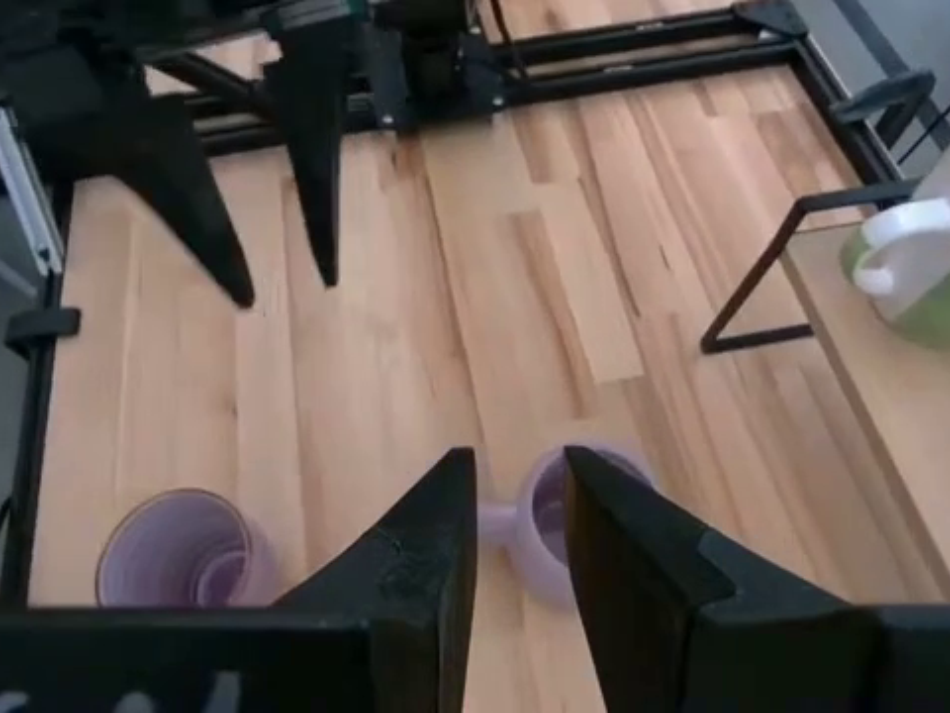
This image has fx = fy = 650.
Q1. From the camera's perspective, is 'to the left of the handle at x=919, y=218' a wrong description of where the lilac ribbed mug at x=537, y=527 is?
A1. no

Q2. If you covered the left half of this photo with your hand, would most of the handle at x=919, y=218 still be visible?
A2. yes

